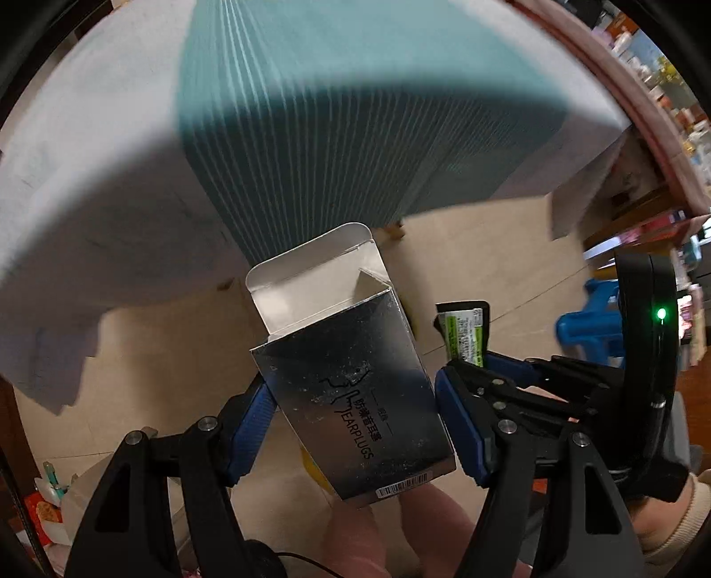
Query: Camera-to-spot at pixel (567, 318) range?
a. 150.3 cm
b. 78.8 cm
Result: b
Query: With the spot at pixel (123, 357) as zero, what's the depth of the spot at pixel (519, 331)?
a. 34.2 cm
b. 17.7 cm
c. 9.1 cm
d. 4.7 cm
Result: b
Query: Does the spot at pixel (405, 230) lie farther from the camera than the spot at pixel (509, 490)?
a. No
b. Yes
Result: b
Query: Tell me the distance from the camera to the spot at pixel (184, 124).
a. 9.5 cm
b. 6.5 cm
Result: b
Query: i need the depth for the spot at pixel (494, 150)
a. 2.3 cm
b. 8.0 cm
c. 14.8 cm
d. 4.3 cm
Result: c
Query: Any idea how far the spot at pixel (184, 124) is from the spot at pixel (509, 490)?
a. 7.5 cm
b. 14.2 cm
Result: b
